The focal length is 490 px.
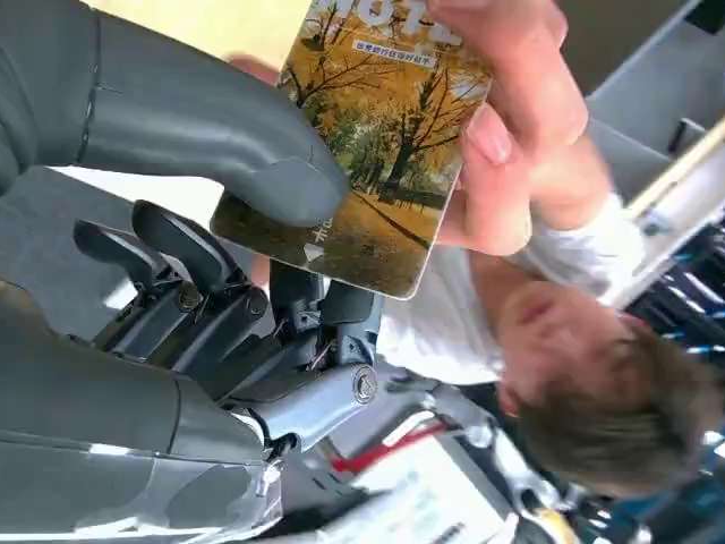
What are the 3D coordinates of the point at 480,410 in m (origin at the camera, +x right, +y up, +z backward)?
(0.433, -0.510, -1.820)

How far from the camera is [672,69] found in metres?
2.44

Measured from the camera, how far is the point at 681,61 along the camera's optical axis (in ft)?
7.97

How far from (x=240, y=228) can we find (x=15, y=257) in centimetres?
159.6

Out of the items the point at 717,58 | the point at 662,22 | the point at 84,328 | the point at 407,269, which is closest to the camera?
the point at 407,269

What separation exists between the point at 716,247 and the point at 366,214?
6447 millimetres

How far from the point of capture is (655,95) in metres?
2.45

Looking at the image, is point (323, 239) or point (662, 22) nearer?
point (323, 239)

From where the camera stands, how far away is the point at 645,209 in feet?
8.30

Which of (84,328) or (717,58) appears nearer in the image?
(84,328)

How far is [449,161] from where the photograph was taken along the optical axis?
0.408 feet

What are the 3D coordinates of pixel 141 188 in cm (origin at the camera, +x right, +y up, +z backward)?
(-20.8, 7.8, -44.7)

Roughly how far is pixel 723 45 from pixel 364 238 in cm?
300.1

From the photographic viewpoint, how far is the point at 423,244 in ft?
0.41

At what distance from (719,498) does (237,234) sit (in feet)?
13.54

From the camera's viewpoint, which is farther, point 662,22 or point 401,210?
point 662,22

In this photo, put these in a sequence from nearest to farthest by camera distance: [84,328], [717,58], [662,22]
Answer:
[662,22]
[84,328]
[717,58]

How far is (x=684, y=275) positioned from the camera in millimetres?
5553

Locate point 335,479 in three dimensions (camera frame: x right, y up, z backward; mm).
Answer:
(-76, -586, -1368)

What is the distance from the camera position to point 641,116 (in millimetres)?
2462

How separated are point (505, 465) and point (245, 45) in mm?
1669

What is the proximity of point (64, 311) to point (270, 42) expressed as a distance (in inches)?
62.50

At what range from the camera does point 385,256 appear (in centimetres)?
12.5
